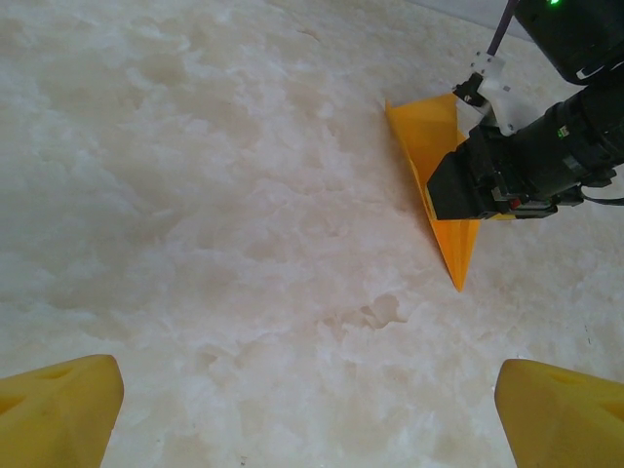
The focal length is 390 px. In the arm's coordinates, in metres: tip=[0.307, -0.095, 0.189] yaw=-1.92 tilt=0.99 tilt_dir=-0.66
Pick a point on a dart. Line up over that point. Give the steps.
Dart: pixel (431, 132)
Spot straight below the gripper: (187, 408)
Error right in the image ≈ 0.199 m
Error up in the image ≈ 0.262 m
Image right, in the arm's axes = (cos(yaw), sin(yaw)) = (cos(-1.92), sin(-1.92)) = (-0.342, -0.940)
Image up, in the arm's axes = (-sin(yaw), cos(yaw)) = (0.940, -0.342)
Move = error right × image right + error up × image up = 0.199 × (-0.342, -0.940) + 0.262 × (0.940, -0.342) = (0.178, -0.277) m
New position = tip + move = (0.307, -0.095) + (0.178, -0.277) = (0.485, -0.372) m
Distance to move = √(0.178² + (-0.277)²) = 0.329 m
Lined up already (within 0.02 m)? 0.329 ≥ 0.02, so no
